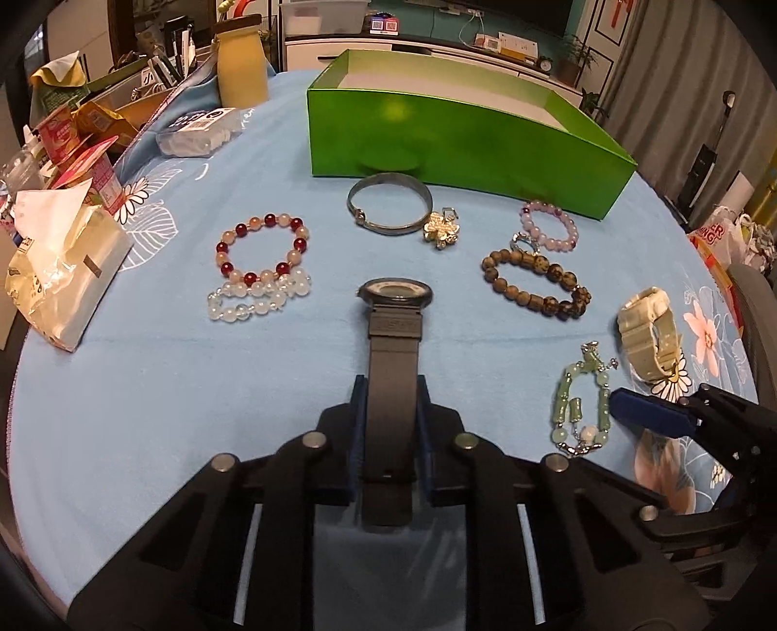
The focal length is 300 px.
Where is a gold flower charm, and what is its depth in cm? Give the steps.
Position in the image: (441, 231)
Opposite edges: (438, 211), (444, 248)
Size in the image = sqrt((444 - 438)^2 + (248 - 211)^2) = 37 px
Actual size: about 2.3 cm
Distance from the camera = focal length * actual size / size in the image = 300 * 2.3 / 37 = 18.6 cm
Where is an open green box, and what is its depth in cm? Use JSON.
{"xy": [462, 131], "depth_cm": 17.6}
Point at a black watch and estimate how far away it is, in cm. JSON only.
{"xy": [394, 340], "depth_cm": 11.9}
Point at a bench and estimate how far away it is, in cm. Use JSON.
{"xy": [146, 389], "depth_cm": 11.2}
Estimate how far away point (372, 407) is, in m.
0.11
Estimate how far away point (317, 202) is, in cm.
19.3
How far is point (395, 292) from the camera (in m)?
0.13
